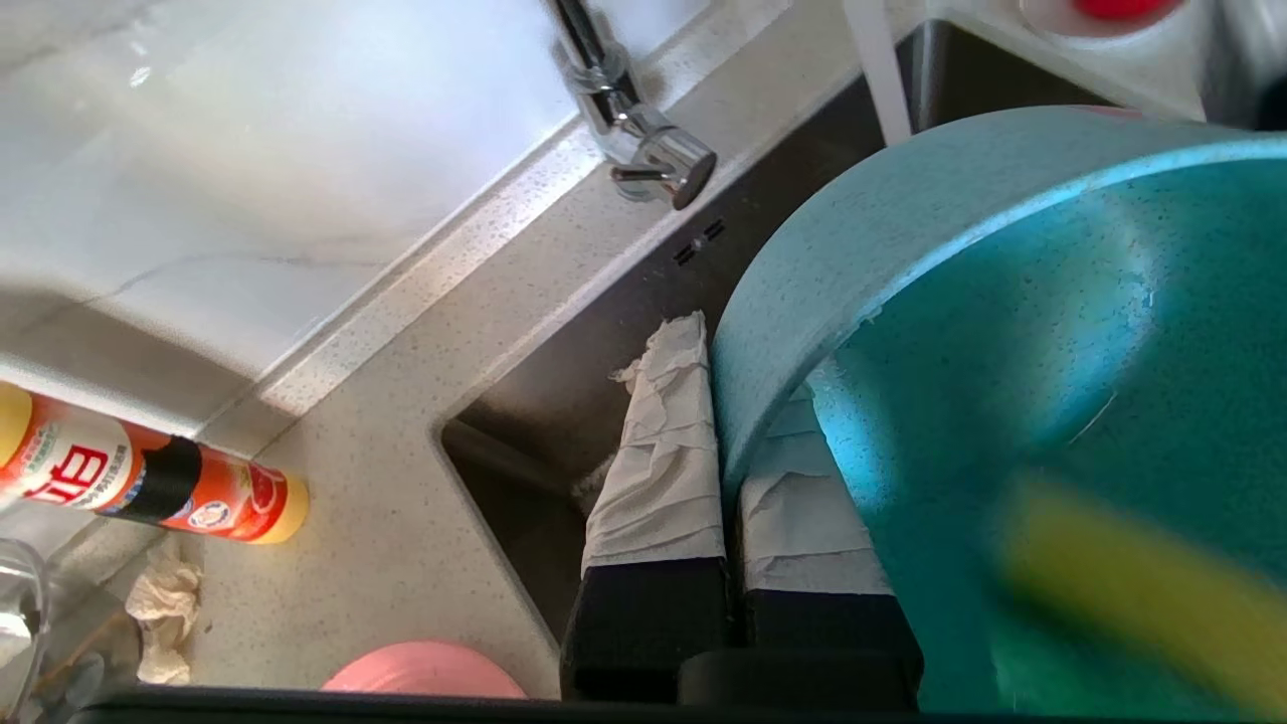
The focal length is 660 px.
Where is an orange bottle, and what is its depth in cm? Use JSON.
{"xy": [86, 461], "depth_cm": 34.2}
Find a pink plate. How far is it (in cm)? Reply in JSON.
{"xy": [413, 667], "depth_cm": 38.6}
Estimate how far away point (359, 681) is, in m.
0.392
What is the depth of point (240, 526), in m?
0.436
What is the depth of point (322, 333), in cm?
49.7
